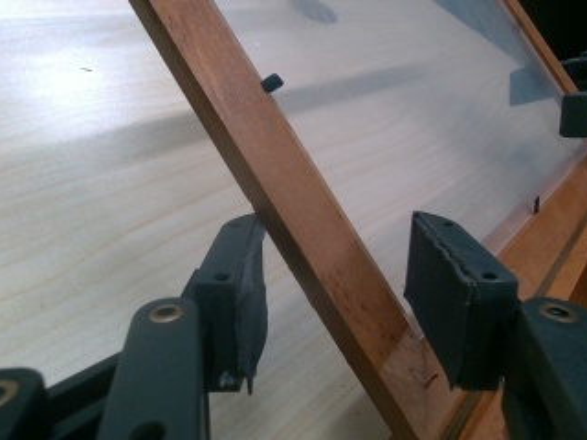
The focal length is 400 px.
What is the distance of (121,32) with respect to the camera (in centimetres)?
24.0

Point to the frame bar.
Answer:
(312, 228)

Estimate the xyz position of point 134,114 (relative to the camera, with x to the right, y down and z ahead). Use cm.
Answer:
(-7.9, -5.3, 20.0)

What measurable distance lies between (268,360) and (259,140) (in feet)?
0.28

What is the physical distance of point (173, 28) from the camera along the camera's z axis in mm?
90

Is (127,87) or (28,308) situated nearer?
(28,308)

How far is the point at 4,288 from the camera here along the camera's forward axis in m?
0.13

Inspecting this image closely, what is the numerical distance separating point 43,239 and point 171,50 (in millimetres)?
94

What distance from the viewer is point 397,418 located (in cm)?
8.5

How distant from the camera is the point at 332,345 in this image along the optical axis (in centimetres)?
15.6

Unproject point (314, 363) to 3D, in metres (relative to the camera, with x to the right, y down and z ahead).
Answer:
(0.008, 0.054, 0.149)

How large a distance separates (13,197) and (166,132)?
0.07 metres

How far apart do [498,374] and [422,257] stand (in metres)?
0.03

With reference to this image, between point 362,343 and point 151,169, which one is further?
point 151,169

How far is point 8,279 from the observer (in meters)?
0.13

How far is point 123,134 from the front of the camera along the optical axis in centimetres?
18.8

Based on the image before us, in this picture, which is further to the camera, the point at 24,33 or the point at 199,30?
the point at 24,33

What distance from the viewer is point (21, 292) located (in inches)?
5.12
